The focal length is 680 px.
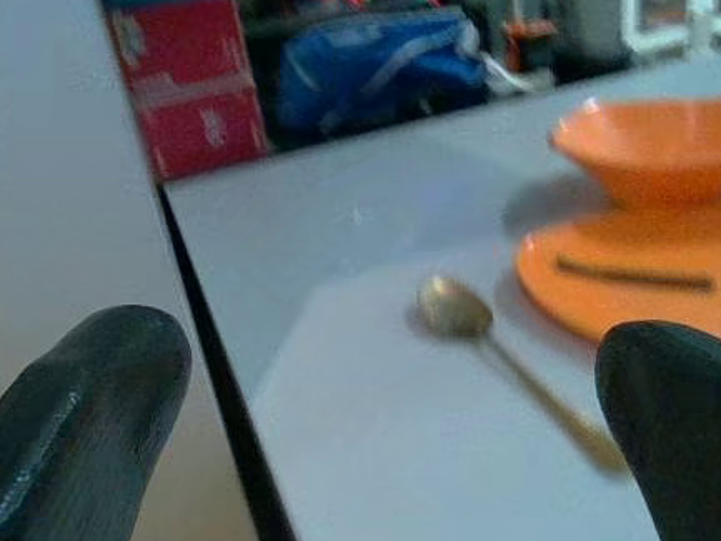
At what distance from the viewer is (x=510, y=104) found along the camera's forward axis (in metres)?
0.875

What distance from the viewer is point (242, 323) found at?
45.2 cm

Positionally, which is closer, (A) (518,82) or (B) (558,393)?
(B) (558,393)

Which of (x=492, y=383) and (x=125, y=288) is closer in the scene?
(x=125, y=288)

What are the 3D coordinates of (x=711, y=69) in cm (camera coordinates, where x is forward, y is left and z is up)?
(86.8, -44.5, 25.5)

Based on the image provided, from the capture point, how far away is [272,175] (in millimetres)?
779

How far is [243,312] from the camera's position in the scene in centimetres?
46.7

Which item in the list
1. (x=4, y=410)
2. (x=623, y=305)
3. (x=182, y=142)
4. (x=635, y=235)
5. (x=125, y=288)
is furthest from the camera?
(x=182, y=142)

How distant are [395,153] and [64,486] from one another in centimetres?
73.9

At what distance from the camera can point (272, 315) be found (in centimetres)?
45.4

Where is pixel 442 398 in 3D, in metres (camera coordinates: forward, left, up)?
(0.343, -0.041, -0.065)

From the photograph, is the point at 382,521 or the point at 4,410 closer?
the point at 4,410

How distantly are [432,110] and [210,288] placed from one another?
0.543 m

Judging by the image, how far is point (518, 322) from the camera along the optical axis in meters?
0.394

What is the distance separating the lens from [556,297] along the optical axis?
39.3cm

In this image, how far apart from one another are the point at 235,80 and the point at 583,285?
0.561 m

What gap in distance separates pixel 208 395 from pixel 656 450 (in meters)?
0.256

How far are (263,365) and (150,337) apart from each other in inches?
12.43

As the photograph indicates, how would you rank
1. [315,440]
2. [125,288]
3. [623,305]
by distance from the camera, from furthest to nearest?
[623,305]
[315,440]
[125,288]

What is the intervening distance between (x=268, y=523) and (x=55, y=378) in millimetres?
258

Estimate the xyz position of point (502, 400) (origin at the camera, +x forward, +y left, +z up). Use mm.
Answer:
(334, -69, -64)

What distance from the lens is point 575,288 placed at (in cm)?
40.2

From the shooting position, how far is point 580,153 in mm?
484
